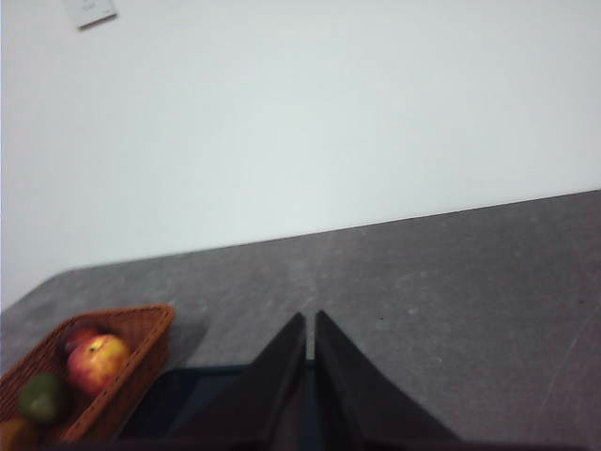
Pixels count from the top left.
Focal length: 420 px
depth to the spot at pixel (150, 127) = 80.0 cm
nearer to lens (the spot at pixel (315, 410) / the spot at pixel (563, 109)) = the spot at pixel (315, 410)
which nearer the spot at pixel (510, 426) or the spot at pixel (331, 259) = the spot at pixel (510, 426)
